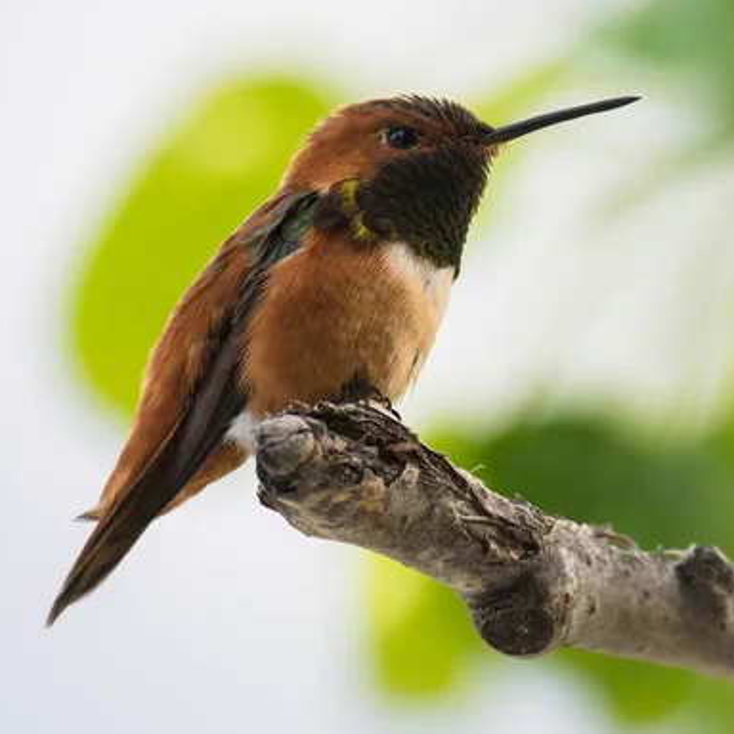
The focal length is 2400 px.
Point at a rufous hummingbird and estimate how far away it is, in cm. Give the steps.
Location: (304, 302)
Edges: (52, 618), (603, 102)
Span in the image = sqrt((603 - 52)^2 + (618 - 102)^2) = 755 px
Real span ≈ 7.8 cm
Distance from the camera = focal length * real span / span in the image = 2400 * 7.8 / 755 = 24.8 cm
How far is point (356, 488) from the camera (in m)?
0.203
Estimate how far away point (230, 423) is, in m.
0.242
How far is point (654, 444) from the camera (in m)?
0.282
